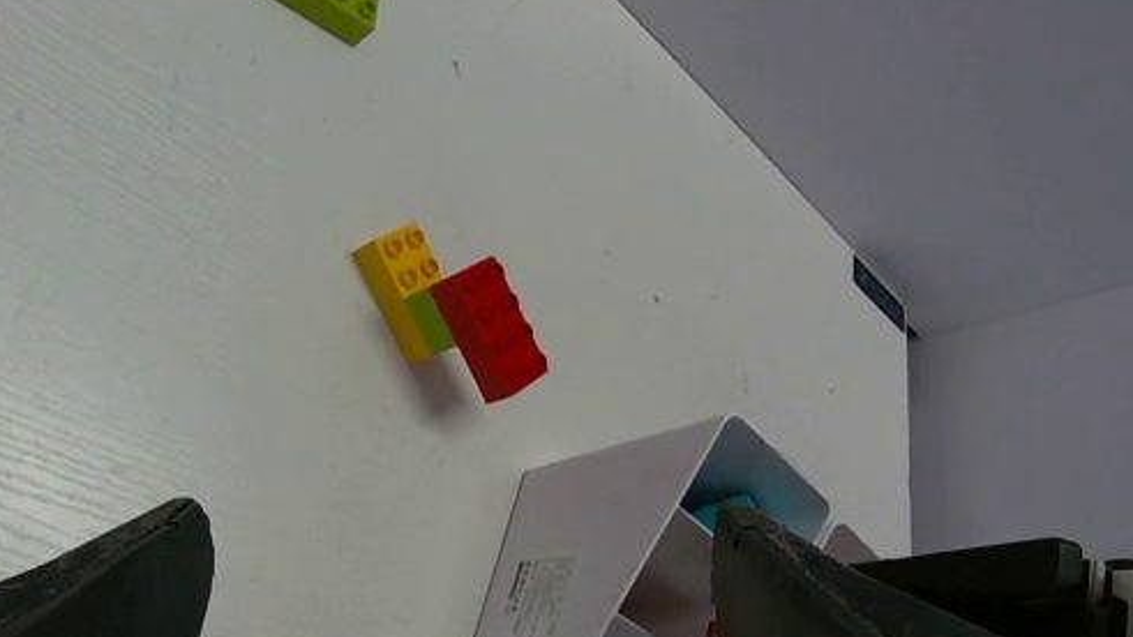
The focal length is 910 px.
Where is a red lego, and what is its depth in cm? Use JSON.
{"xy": [474, 298], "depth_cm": 42.6}
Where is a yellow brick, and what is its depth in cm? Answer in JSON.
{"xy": [398, 261], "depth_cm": 44.9}
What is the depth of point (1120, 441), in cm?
79.6
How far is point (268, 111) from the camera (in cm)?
43.7
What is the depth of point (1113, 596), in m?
0.31
